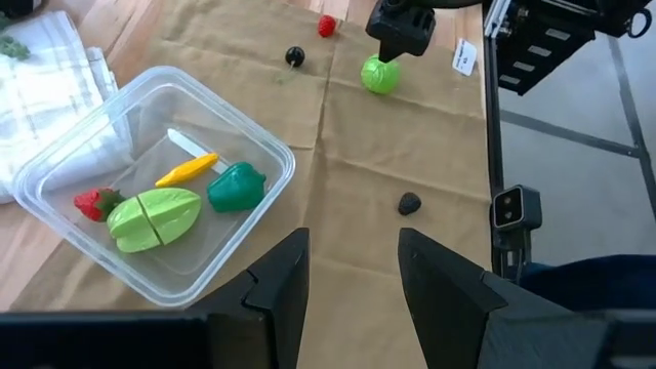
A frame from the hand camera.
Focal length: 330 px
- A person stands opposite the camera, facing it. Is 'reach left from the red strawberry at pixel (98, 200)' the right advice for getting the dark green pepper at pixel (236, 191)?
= yes
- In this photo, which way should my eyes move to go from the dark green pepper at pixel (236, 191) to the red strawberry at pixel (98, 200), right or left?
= left
